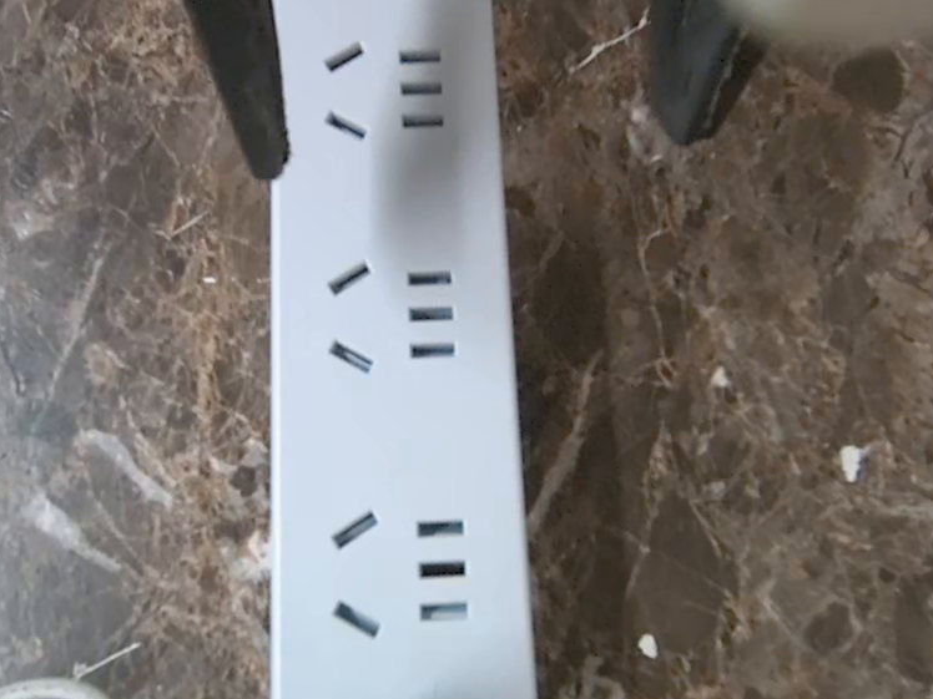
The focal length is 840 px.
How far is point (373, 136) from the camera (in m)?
0.155
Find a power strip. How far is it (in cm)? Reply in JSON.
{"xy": [397, 494], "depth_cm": 14.1}
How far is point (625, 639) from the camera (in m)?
0.167
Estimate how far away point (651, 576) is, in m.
0.170
